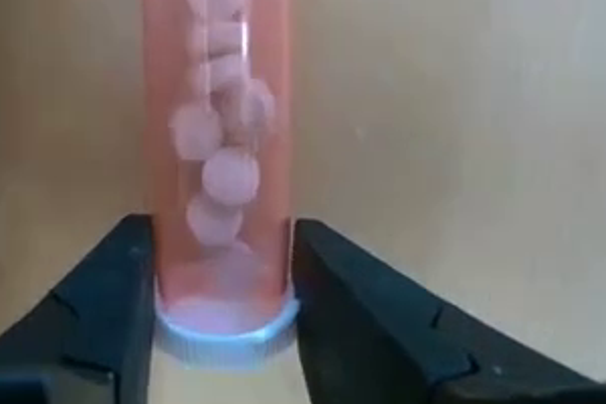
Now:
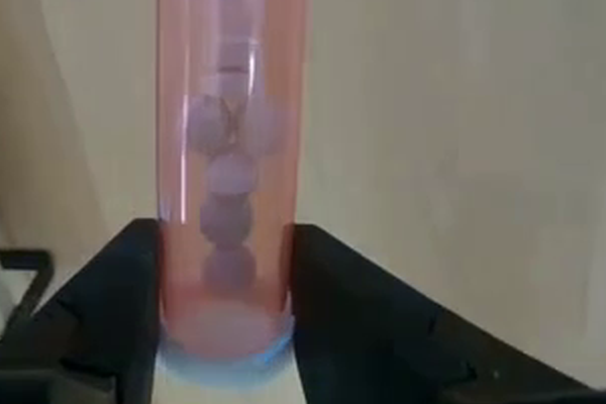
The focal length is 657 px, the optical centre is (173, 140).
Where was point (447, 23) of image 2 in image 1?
out of view
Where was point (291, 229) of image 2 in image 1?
on the gripper
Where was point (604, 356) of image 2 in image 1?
out of view
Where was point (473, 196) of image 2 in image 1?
out of view
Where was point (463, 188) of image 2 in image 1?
out of view
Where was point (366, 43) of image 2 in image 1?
out of view
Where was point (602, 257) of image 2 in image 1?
out of view
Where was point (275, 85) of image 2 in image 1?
moved
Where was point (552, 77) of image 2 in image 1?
out of view
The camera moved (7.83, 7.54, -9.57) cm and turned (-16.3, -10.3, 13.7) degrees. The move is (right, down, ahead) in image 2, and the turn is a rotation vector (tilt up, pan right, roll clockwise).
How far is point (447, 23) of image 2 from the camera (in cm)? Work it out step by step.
Match in image 1: out of view, so can't triangulate
Estimated depth ≈ 20.8 cm
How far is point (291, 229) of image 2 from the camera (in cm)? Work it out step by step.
Match in image 1: it moves with the camera, so can't triangulate
Estimated depth ≈ 10.3 cm
